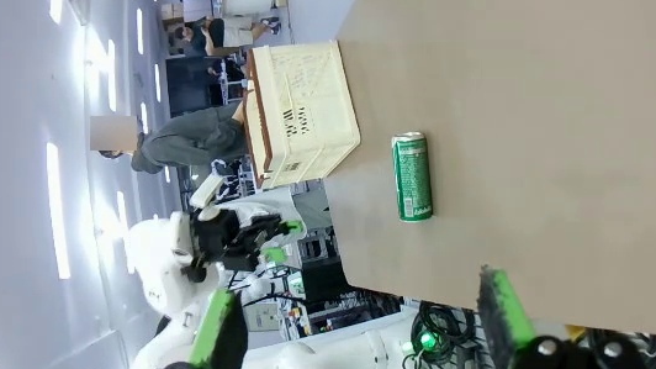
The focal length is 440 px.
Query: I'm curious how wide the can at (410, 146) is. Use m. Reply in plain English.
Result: Width-wise, the can at (410, 146) comes in at 0.052m.
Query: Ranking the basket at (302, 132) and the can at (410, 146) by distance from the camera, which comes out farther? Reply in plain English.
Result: Between the basket at (302, 132) and the can at (410, 146), the more distant from the lens is the basket.
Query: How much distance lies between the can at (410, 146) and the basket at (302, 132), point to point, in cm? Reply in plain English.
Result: Measured point to point, the can at (410, 146) and the basket at (302, 132) are 32.1cm apart.
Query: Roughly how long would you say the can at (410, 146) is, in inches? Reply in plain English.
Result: The length of the can at (410, 146) is about 5.4in.
